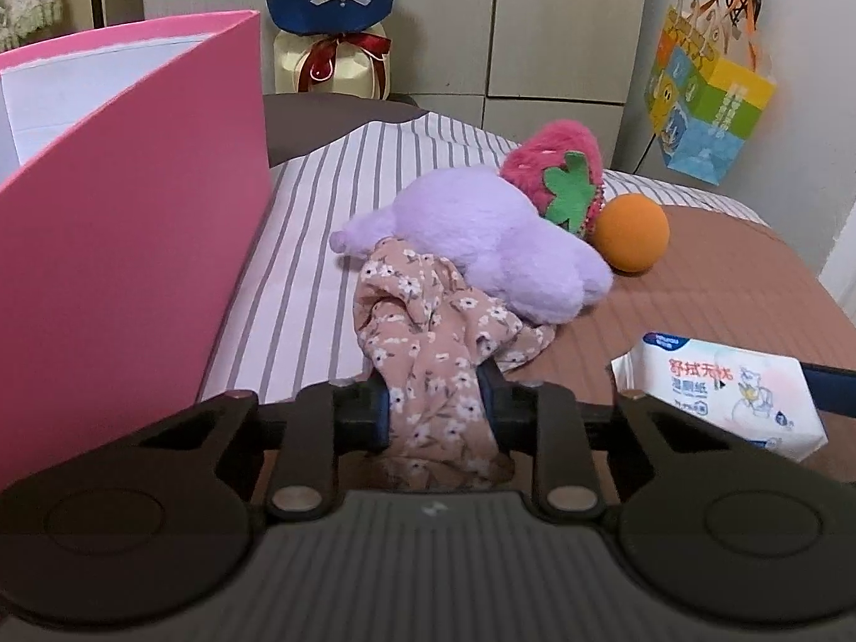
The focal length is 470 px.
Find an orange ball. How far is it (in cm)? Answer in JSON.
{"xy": [630, 235], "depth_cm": 21.9}
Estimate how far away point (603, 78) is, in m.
0.96
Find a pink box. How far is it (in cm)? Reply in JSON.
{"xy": [78, 298], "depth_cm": 8.2}
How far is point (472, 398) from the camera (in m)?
0.11
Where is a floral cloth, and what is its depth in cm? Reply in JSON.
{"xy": [427, 329], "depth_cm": 13.4}
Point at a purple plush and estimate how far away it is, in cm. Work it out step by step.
Pixel: (469, 218)
Endpoints: (392, 202), (612, 279)
Size in pixels = √((612 − 392)² + (279 − 202)²) = 233 px
Physical size ≈ 10.1 cm
Distance from the camera = focal length × physical size ÷ size in pixels = 470 × 10.1 ÷ 233 = 20.4 cm
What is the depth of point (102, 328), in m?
0.09
